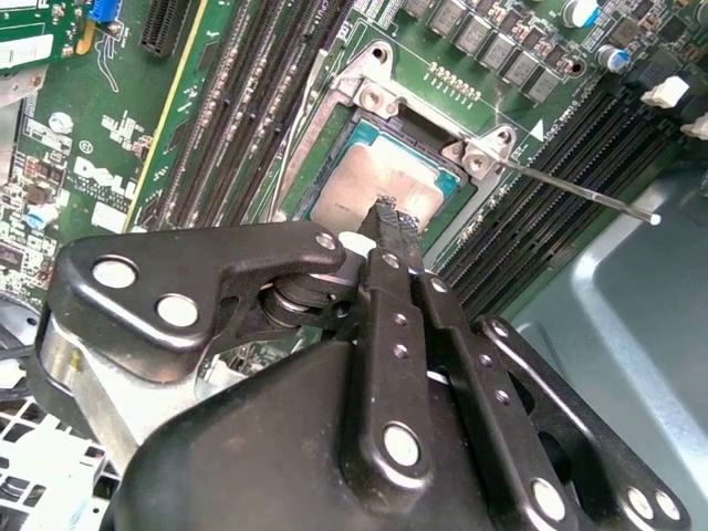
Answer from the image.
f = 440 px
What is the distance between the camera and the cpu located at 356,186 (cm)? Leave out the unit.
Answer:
17.0
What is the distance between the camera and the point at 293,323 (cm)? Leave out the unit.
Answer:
11.0
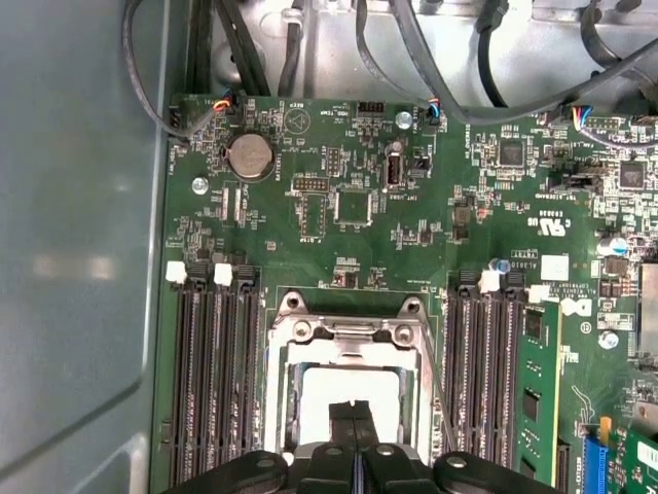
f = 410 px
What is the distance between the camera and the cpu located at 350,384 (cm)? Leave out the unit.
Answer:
18.1
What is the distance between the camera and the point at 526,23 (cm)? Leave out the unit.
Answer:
20.9
